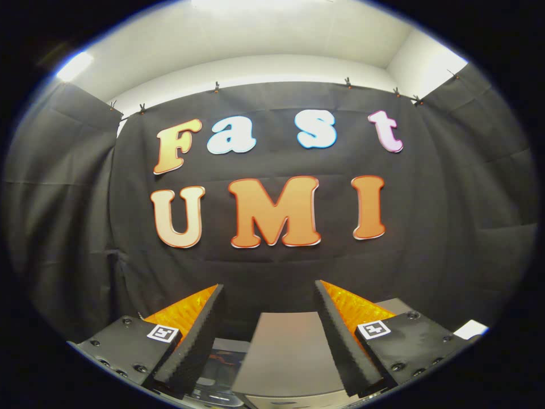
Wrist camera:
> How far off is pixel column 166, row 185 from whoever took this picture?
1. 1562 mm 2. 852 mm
2.
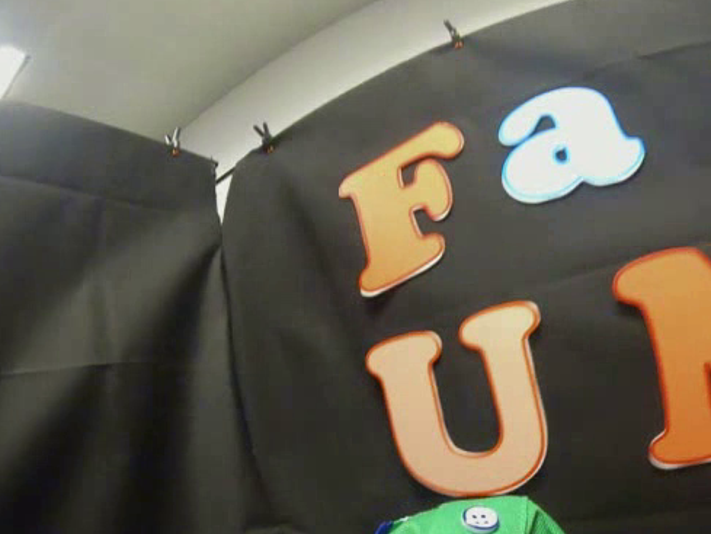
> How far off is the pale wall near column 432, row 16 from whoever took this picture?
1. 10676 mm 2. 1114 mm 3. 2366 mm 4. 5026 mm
2.
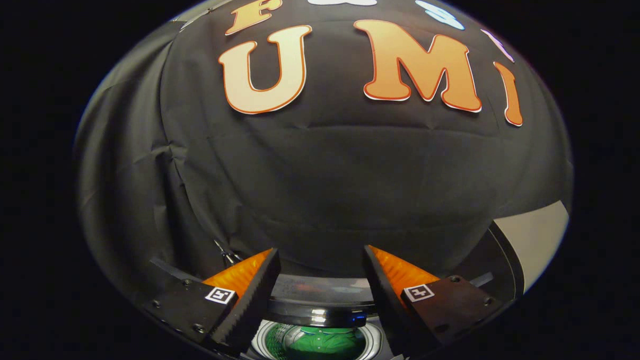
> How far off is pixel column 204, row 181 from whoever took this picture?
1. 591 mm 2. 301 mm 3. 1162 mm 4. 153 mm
1.
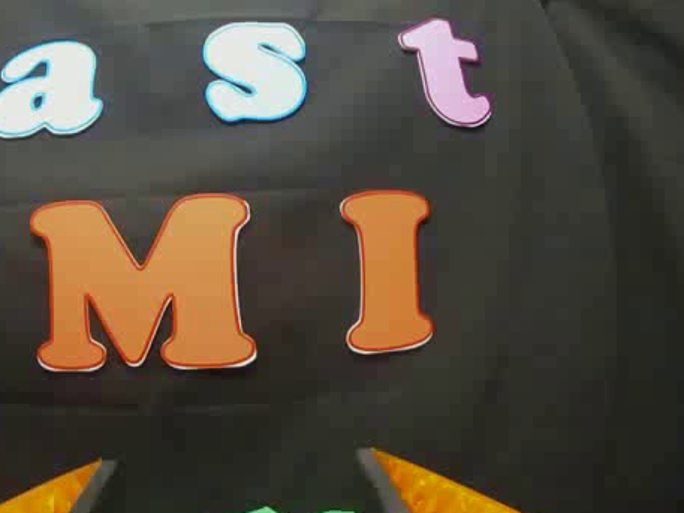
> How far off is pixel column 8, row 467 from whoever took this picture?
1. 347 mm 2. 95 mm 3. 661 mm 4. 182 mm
3.
